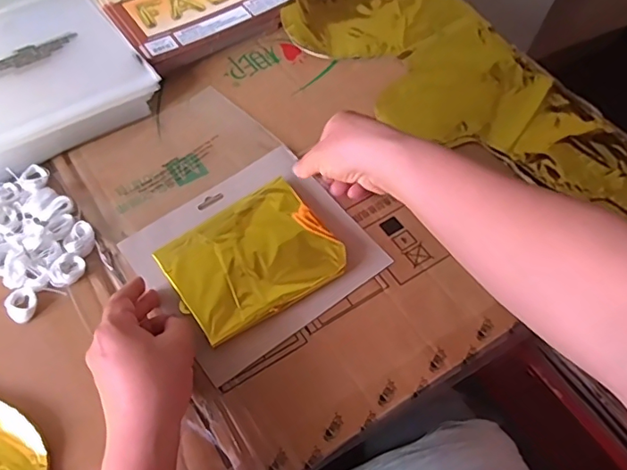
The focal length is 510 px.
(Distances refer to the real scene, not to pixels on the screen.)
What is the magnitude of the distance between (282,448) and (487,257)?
0.667ft

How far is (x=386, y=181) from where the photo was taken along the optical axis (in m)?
0.40

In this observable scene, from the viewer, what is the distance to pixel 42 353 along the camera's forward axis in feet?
1.29

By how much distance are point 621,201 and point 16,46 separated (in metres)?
0.66

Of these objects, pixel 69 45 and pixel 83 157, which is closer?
pixel 83 157

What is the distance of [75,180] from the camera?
0.50 m

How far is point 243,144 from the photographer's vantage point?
0.53 meters

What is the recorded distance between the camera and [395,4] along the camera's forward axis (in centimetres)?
67.2

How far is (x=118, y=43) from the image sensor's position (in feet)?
1.86

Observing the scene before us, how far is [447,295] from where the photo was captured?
18.45 inches

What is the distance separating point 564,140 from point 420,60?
0.17m

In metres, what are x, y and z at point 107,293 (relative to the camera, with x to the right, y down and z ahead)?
(-0.183, 0.052, 0.433)

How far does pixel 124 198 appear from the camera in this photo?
48.6 centimetres

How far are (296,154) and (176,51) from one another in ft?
0.62

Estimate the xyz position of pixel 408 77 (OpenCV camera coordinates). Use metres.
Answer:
(0.101, -0.173, 0.596)

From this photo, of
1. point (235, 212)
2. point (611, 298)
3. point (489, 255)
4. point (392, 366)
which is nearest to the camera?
point (611, 298)

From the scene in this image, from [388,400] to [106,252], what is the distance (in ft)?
0.91

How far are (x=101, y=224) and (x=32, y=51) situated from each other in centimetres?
24.3

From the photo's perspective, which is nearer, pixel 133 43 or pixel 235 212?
pixel 235 212

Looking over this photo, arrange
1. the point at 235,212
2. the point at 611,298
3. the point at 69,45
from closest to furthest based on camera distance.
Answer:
1. the point at 611,298
2. the point at 235,212
3. the point at 69,45

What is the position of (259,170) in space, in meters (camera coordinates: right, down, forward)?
(-0.056, -0.063, 0.513)

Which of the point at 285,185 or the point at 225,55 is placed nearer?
the point at 285,185

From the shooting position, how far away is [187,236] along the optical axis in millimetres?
460
